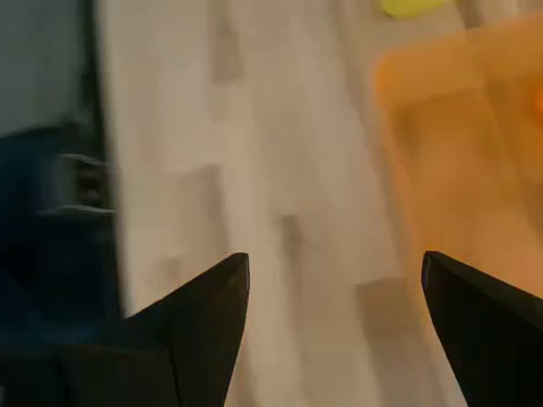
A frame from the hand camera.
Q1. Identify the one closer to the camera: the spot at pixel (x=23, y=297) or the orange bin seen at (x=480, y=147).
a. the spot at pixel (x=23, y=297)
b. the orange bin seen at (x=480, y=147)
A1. b

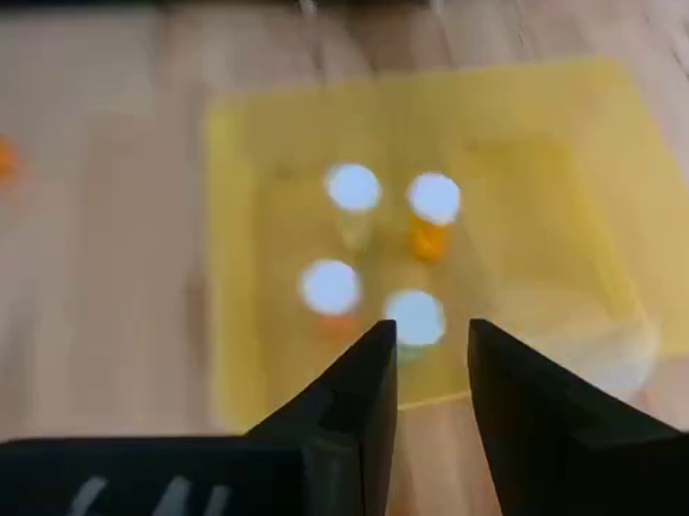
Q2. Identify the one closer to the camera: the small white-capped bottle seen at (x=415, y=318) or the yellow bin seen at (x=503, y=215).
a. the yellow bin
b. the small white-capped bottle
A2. b

